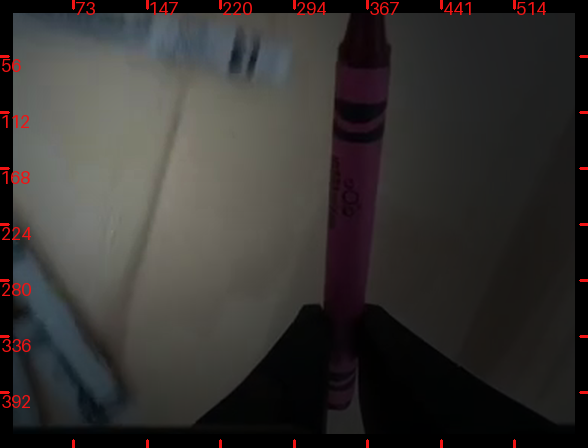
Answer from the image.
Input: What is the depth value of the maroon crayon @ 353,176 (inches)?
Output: It's 3.1 inches away.
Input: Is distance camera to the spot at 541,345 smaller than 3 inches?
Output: No
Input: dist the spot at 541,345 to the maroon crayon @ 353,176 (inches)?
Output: I'd say 5.8 inches.
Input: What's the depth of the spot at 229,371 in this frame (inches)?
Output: 6.6 inches from the camera.
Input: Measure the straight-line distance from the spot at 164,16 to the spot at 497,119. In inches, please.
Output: Around 3.9 inches.
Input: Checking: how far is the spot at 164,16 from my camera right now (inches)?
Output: About 4.9 inches.
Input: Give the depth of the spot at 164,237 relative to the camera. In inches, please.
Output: Looks like 5.7 inches.
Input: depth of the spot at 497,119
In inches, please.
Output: That's 5.8 inches.
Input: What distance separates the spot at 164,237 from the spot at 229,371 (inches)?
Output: My estimate is 2.1 inches.
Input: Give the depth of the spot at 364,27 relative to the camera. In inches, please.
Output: Its depth is about 2.7 inches.
